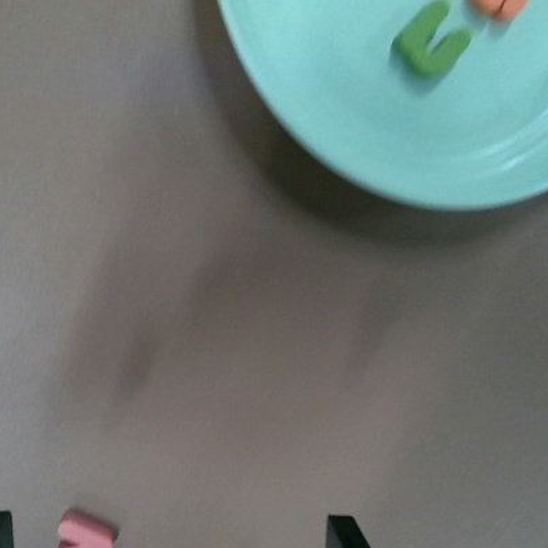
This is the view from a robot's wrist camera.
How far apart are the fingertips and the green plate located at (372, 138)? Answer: 16.6 cm
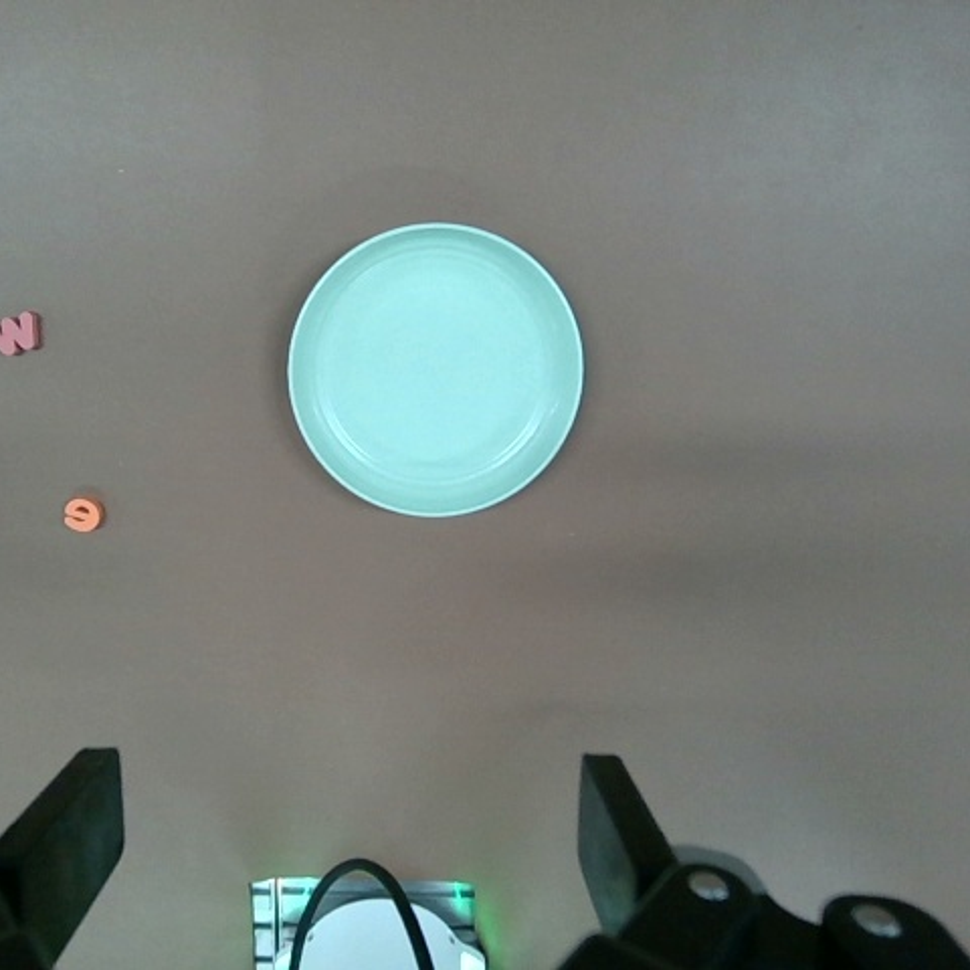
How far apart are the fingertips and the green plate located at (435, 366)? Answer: 40.8 cm
